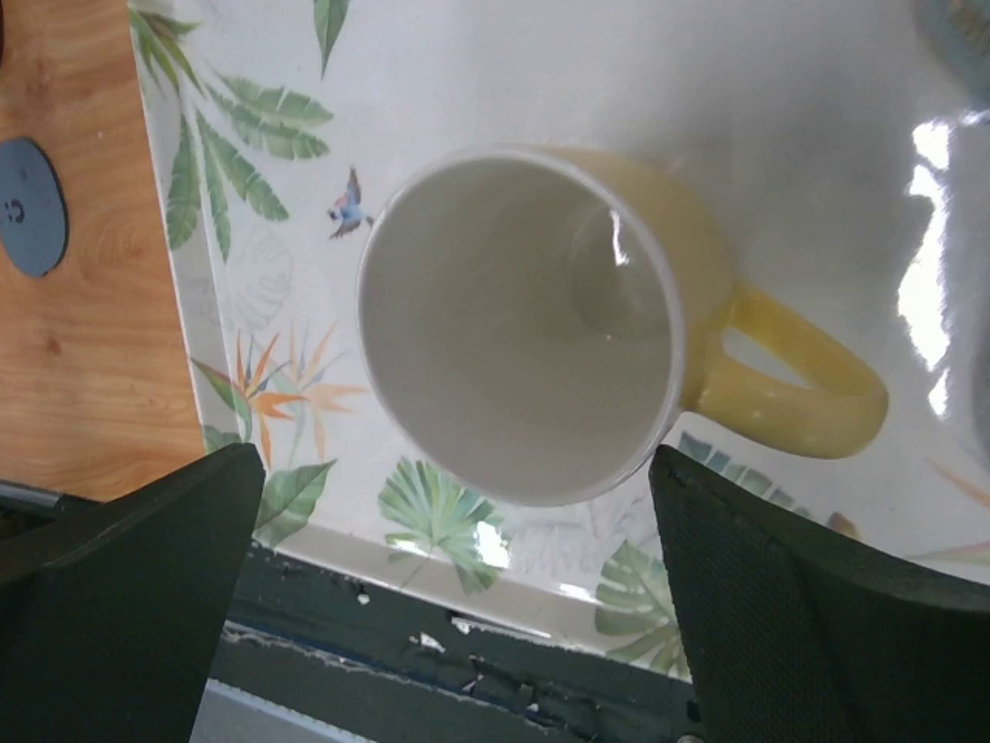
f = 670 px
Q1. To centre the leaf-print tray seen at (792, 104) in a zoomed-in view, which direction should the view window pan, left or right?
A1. right

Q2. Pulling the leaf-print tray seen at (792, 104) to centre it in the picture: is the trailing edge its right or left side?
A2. right

